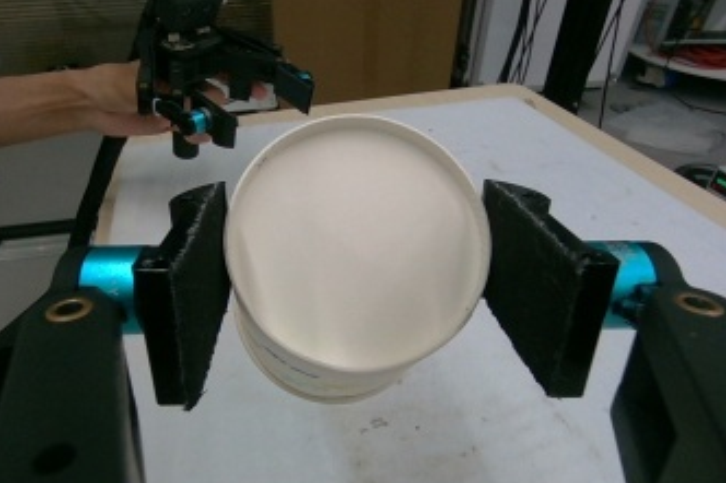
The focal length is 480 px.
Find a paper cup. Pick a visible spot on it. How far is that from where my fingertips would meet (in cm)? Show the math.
Where the fingertips would meet: at (354, 271), depth ≈ 11.2 cm
Paper cup: at (357, 239), depth ≈ 9.9 cm
Forward = object depth - fingertip depth = 9.9 - 11.2 = -1.3 cm
Right of the fingertips ≈ 0.0 cm
Down from the fingertips ≈ -0.8 cm
Straight-line distance = √(forward² + right² + down²) = √((-1.3)² + 0.0² + (-0.8)²) = 1.5 cm
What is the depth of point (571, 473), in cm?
23.8
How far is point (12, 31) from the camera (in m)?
1.738
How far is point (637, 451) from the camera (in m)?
0.068
